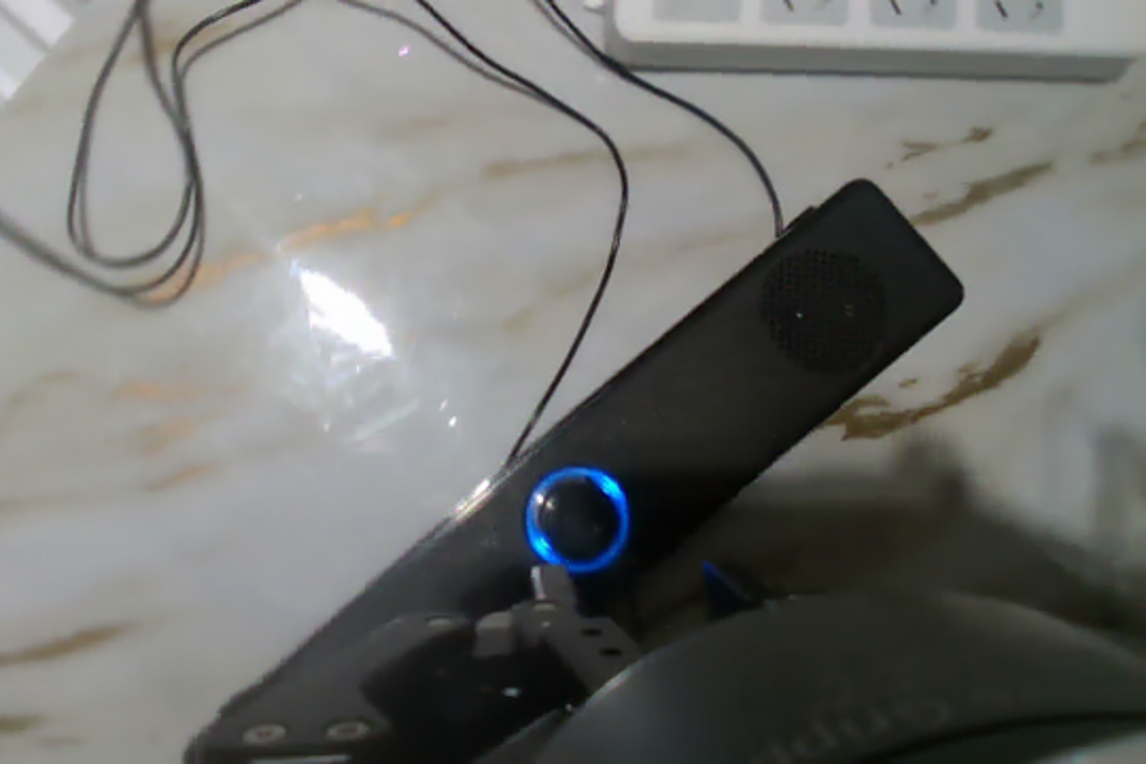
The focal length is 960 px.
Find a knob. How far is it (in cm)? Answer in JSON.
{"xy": [578, 521], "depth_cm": 33.2}
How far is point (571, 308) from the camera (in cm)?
39.4
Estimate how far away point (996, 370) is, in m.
0.40
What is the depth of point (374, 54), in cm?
39.5
